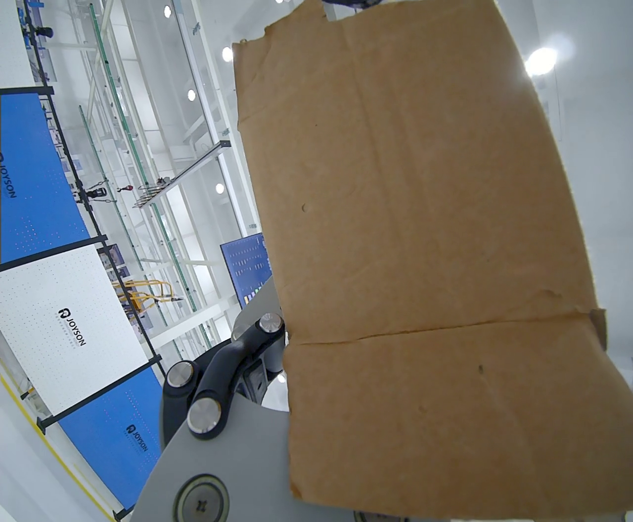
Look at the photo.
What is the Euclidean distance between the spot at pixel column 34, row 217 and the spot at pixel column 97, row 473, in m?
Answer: 2.52
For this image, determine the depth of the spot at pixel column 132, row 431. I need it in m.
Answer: 2.44
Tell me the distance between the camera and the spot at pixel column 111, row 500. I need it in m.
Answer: 2.29
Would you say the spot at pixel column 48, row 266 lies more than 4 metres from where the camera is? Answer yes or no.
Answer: No
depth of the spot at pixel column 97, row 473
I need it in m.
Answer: 2.23
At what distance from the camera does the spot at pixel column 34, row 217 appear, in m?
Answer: 1.97
